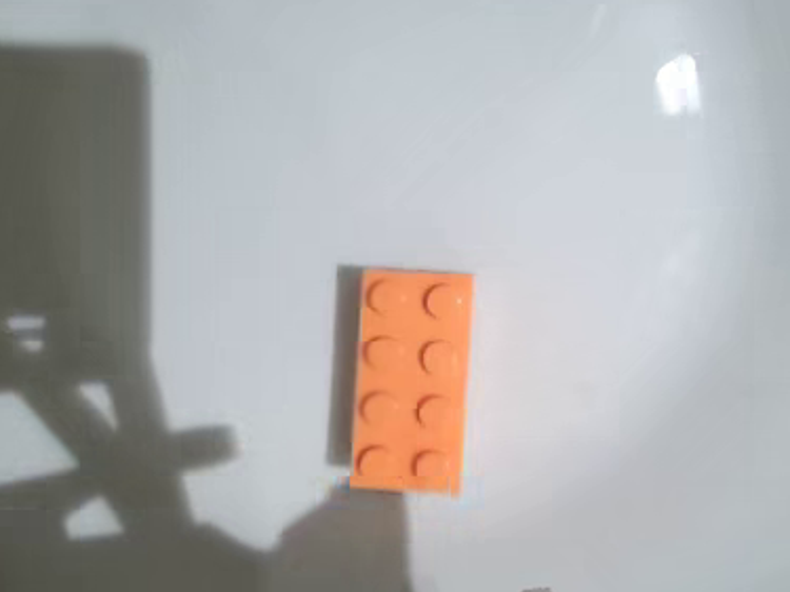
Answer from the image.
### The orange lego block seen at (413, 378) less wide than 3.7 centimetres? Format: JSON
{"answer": true}

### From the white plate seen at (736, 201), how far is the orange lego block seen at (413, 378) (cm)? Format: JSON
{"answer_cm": 6.3}

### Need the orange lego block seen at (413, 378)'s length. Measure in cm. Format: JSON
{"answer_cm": 3.6}

